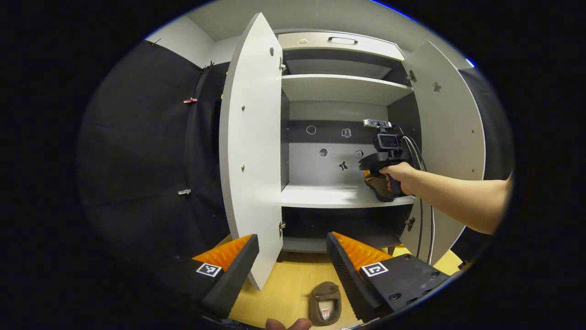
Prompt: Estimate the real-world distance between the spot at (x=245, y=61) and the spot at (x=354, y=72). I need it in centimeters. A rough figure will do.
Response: 63 centimeters.

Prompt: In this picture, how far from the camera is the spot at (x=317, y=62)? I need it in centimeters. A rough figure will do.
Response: 48 centimeters.

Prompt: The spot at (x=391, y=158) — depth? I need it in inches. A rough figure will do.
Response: 11 inches.

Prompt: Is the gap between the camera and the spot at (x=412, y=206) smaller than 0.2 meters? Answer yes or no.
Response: No.

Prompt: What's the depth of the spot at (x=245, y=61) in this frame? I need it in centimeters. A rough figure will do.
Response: 17 centimeters.

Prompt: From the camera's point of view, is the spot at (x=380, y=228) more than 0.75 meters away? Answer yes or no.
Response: No.

